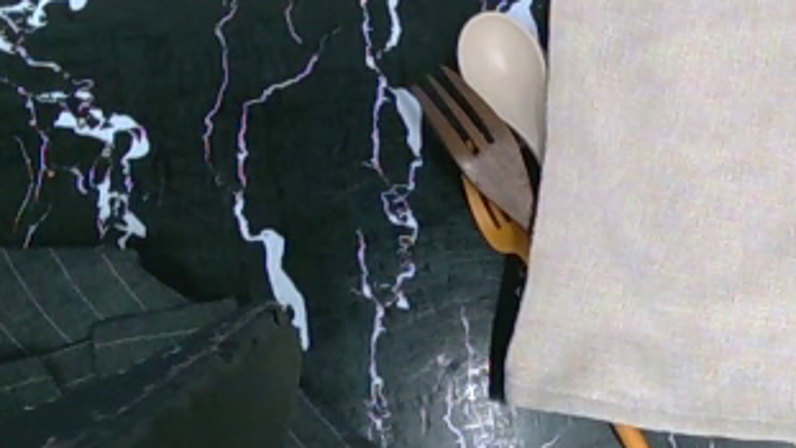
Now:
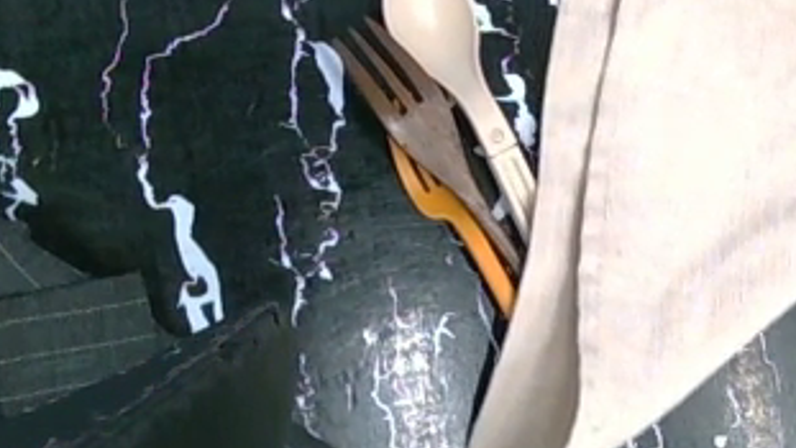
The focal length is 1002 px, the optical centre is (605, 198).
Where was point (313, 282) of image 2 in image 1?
[391, 311]
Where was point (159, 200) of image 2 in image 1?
[253, 234]
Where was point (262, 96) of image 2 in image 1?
[347, 138]
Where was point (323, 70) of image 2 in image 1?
[403, 114]
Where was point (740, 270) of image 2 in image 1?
out of view
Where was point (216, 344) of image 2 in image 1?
on the gripper
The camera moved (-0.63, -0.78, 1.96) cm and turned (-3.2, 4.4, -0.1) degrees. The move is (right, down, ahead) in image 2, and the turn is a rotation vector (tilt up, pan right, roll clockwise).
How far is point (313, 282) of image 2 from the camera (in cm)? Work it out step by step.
In image 1: (391, 311)
Lens distortion: small
With the camera's turn undone = (391, 311) rotated by (3.2, -4.4, 0.1) degrees = (310, 256)
Parallax in y = 256 - 282 = -26 px
Pixels from centre = 256 - 198 = 58 px
Depth = (focal length × move down - pixels from centre × move ahead) / parallax = (1002 × (-0.78) - 58 × 1.96) / (-26) = (-781.56 - 113.68) / (-26) = -895.24 / (-26) = 34.4 cm
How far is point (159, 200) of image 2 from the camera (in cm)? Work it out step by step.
In image 1: (253, 234)
Lens distortion: small
With the camera's turn undone = (253, 234) rotated by (3.2, -4.4, 0.1) degrees = (164, 178)
Parallax in y = 178 - 200 = -22 px
Pixels from centre = 178 - 198 = -20 px
Depth = (focal length × move down - pixels from centre × move ahead) / parallax = (1002 × (-0.78) - (-20) × 1.96) / (-22) = (-781.56 - (-39.2)) / (-22) = -742.36 / (-22) = 33.7 cm
